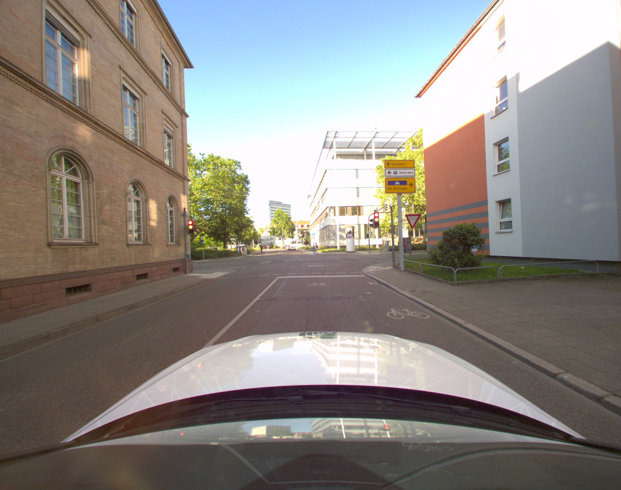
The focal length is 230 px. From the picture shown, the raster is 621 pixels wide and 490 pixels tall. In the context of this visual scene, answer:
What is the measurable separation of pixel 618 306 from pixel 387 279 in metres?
5.75

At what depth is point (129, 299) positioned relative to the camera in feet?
24.1

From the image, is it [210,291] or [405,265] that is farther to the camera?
[405,265]

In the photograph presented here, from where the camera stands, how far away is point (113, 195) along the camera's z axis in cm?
875

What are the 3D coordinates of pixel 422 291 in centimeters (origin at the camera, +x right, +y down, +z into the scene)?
(331, 143, 711)

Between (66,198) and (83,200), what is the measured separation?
59cm

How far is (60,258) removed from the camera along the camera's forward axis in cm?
663

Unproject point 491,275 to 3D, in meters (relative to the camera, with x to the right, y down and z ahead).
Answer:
(5.96, 1.08, 7.81)

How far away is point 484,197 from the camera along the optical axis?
39.3 ft

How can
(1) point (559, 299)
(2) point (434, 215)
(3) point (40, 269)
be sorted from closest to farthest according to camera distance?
(1) point (559, 299) < (3) point (40, 269) < (2) point (434, 215)

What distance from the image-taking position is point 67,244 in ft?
22.3

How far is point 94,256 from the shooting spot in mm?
7790

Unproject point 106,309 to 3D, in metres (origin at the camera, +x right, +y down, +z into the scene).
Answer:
(-5.52, 1.72, 6.15)

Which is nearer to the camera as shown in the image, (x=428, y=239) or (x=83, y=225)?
(x=83, y=225)

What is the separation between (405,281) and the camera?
891 cm

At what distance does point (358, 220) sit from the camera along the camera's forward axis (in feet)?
156

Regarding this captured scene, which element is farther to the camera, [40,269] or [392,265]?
[392,265]

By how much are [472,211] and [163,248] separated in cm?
1667

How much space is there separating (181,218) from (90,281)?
7239 mm

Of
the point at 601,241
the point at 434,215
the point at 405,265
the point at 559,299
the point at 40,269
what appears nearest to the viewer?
the point at 559,299

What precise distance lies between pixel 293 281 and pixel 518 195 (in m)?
10.5

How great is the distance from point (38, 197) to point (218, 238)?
42437 millimetres

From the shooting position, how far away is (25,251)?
18.8ft
